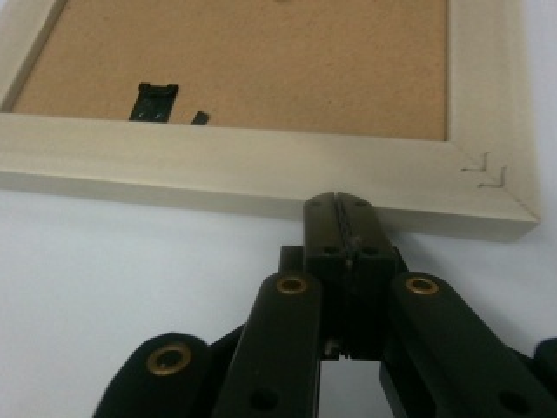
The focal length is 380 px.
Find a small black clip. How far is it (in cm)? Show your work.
Position in the image: (154, 103)
Opposite edges: (135, 101), (172, 103)
Apparent size = √((172 - 135)² + (103 - 101)²) = 37 px
Real size ≈ 1.4 cm
Distance = focal length · real size / apparent size = 380 · 1.4 / 37 = 14.4 cm
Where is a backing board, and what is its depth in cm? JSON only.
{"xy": [261, 53], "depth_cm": 14.6}
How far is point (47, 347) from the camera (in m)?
0.122
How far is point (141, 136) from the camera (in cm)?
11.3
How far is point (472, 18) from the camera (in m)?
0.133
